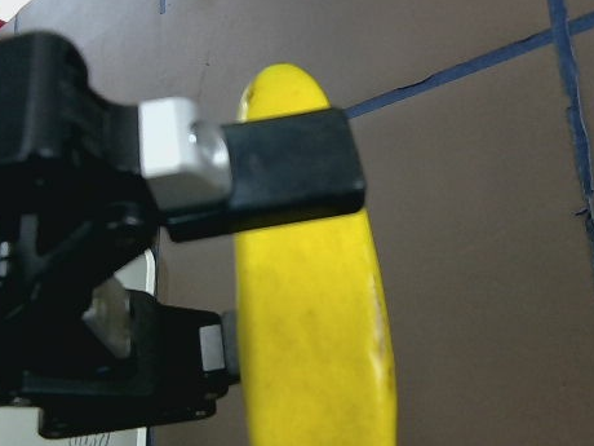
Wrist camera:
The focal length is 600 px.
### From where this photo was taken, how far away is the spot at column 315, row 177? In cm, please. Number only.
11.6

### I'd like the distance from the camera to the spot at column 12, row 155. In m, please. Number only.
0.088

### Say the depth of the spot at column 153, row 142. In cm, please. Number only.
10.4

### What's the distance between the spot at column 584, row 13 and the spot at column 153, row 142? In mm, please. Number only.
337

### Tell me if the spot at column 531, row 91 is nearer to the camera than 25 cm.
nope

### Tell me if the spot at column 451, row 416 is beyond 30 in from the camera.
nope

